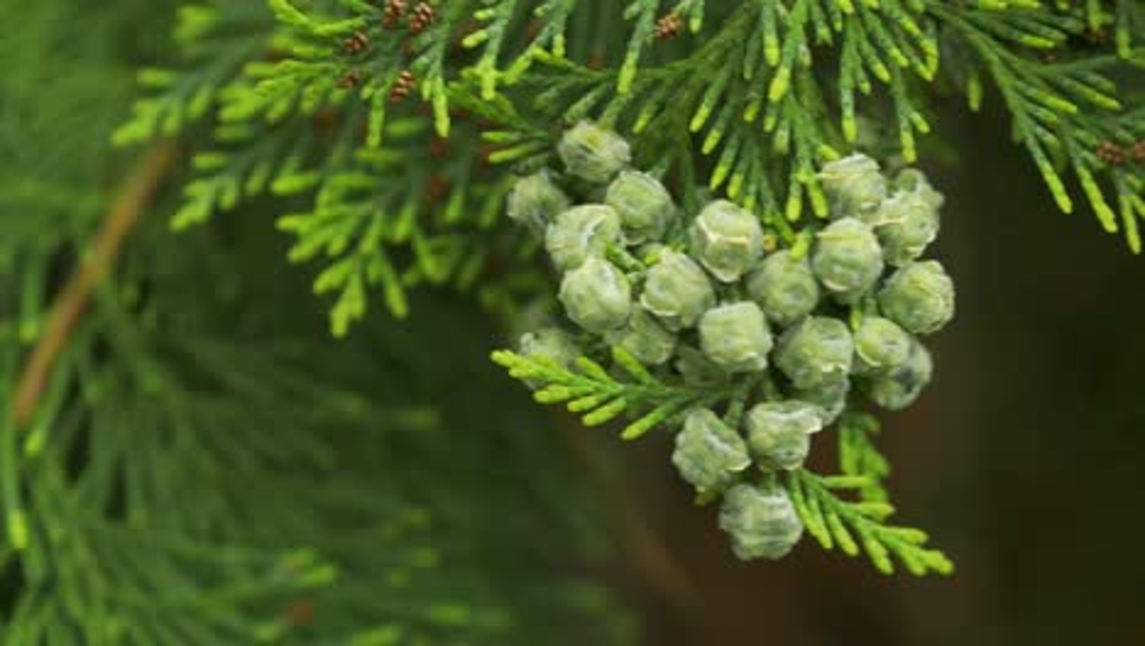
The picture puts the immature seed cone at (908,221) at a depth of 32.2 centimetres.
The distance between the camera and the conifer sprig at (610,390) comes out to 32.4 centimetres.
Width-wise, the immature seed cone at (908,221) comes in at 0.8 centimetres.
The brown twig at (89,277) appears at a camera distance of 46.3 centimetres.
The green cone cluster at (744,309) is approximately 5.8 centimetres in width.
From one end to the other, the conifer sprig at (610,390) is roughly 3.1 centimetres.
